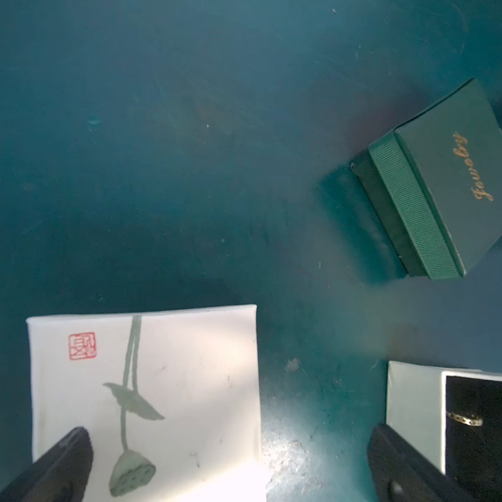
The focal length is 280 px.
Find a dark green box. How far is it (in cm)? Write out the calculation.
Position in the image: (439, 173)
Opposite edges: (412, 119), (484, 253)
Size in pixels = √((484 − 412)² + (253 − 119)²) = 152 px
Physical size ≈ 8.1 cm
Distance = focal length × physical size / size in pixels = 280 × 8.1 / 152 = 14.9 cm
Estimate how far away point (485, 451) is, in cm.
16.9
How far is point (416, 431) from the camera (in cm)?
15.1
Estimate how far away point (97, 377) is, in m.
0.100
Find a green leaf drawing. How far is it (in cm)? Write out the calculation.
Position in the image: (132, 401)
Opposite edges: (112, 392), (162, 416)
Size in pixels = √((162 − 112)² + (416 − 392)²) = 55 px
Physical size ≈ 2.0 cm
Distance = focal length × physical size / size in pixels = 280 × 2.0 / 55 = 10.2 cm
